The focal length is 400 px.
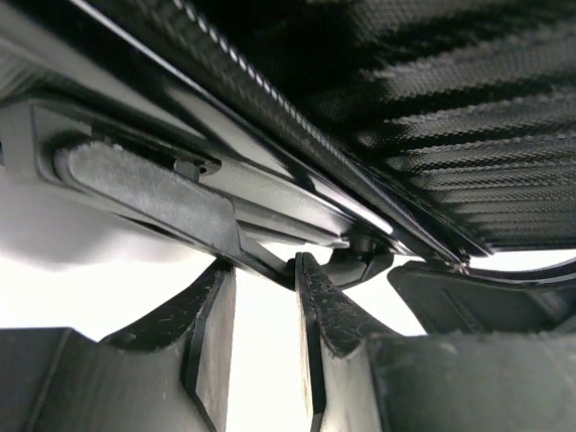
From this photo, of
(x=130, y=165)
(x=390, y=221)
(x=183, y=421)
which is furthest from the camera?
(x=390, y=221)

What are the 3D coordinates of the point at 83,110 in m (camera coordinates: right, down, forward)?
(-0.042, -0.022, 0.081)

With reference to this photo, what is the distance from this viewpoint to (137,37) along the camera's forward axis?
0.216ft

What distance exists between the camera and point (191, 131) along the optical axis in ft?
0.31

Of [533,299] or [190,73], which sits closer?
[190,73]

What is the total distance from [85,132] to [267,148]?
4.4 cm

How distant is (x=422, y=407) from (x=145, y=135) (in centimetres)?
8.4

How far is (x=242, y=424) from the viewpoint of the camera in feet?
0.79

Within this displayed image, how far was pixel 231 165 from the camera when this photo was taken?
11.6 cm

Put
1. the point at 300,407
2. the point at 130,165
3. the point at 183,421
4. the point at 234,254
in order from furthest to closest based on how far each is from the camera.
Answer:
1. the point at 300,407
2. the point at 234,254
3. the point at 130,165
4. the point at 183,421

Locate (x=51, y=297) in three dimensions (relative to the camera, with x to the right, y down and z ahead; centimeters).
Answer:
(-8.9, 3.1, 14.7)

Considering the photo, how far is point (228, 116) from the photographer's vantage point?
9.0 centimetres

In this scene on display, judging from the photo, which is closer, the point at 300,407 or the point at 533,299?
the point at 533,299

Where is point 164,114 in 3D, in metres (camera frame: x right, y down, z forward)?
(-0.027, -0.023, 0.087)

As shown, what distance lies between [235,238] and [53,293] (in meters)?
0.08

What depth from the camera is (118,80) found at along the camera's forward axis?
75 mm

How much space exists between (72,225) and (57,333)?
14.0 cm

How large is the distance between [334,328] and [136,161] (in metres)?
0.06

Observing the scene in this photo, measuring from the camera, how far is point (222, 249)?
115 millimetres

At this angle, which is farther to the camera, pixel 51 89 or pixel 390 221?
pixel 390 221

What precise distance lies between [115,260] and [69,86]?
11.1cm

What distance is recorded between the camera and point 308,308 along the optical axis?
10.2cm

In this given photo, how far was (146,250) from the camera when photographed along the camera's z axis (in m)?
0.19
